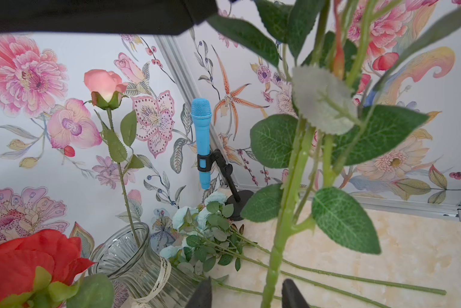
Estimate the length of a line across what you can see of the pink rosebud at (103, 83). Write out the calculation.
Physical size ≈ 4.0 cm
Endpoints: (98, 92), (111, 71)
Size in pixels = √((111 − 98)² + (92 − 71)²) = 25 px
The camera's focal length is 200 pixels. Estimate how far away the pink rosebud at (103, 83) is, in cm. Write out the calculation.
Depth = focal length × physical size ÷ size in pixels = 200 × 4.0 ÷ 25 = 32.0 cm
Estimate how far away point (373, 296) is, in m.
0.338
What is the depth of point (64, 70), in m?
0.410
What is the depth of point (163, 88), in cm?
58.2
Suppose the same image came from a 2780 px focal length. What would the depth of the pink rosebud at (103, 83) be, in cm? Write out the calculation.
Depth = focal length × physical size ÷ size in pixels = 2780 × 4.0 ÷ 25 = 444.8 cm
